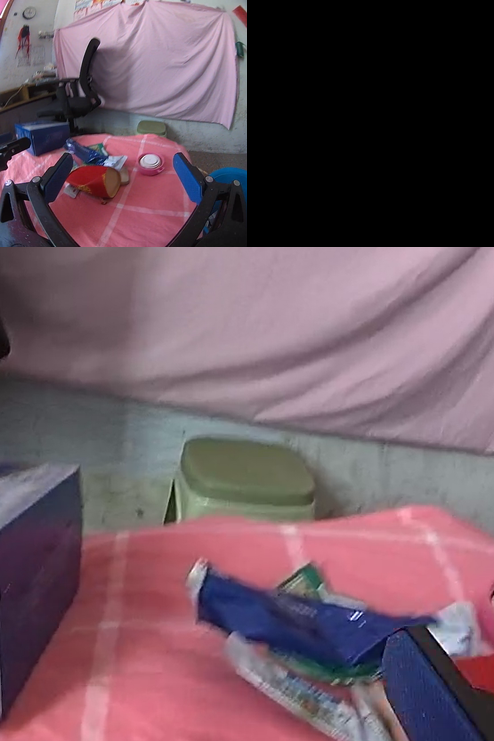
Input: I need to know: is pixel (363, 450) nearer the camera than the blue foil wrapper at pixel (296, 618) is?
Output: Nope
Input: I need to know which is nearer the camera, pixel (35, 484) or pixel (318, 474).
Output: pixel (35, 484)
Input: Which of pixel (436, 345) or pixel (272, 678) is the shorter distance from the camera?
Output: pixel (272, 678)
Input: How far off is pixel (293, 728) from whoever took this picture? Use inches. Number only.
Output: 7.9
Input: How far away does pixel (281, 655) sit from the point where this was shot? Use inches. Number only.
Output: 9.1
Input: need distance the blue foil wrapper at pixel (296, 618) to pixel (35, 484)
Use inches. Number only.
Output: 5.1
